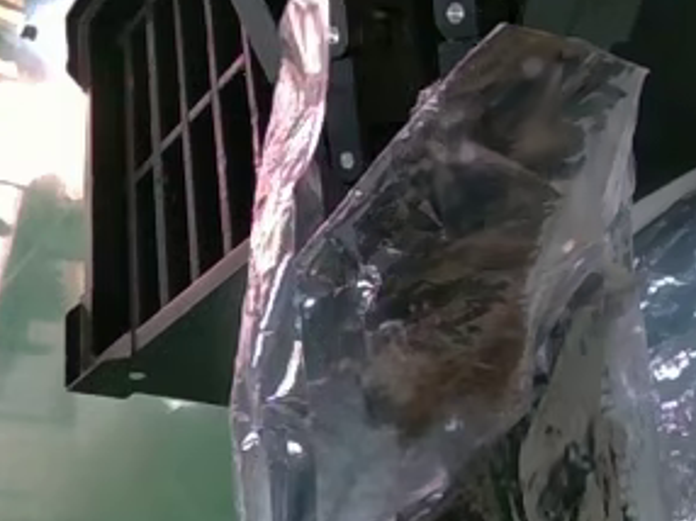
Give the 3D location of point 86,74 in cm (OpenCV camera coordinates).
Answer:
(-20.5, -14.6, 74.0)

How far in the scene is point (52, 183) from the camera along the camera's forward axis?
3982 mm

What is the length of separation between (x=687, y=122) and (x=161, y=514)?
8.271 feet

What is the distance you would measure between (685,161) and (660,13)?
0.11 meters

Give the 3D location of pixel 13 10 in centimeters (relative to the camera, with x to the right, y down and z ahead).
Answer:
(-172.5, -128.9, 483.5)

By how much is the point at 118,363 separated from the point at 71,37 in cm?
31.3

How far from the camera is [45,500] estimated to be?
11.199ft

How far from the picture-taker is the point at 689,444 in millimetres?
441

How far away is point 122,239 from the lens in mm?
673

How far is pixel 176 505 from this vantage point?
266.4 cm

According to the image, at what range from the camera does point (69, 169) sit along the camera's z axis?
12.642 feet

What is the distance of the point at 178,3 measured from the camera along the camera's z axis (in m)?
0.69

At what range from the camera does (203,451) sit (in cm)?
261.6

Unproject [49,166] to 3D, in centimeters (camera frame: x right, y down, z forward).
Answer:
(-128.7, -40.6, 404.4)

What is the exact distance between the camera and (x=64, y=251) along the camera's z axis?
3744 mm
